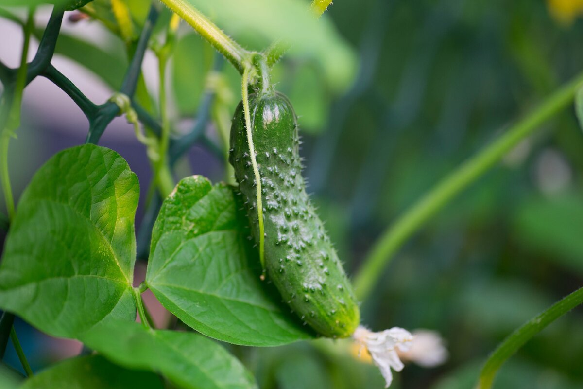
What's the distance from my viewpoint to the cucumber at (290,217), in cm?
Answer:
I'd estimate 27.7 cm.
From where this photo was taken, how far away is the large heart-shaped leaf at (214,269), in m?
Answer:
The camera is 0.277 m from the large heart-shaped leaf at (214,269).
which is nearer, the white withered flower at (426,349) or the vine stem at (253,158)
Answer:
The vine stem is nearer.
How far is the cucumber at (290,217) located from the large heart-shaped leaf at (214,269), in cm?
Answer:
roughly 3.2 cm
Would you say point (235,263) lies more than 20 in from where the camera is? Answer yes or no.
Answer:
No
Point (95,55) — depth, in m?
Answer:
Approximately 0.363 m.
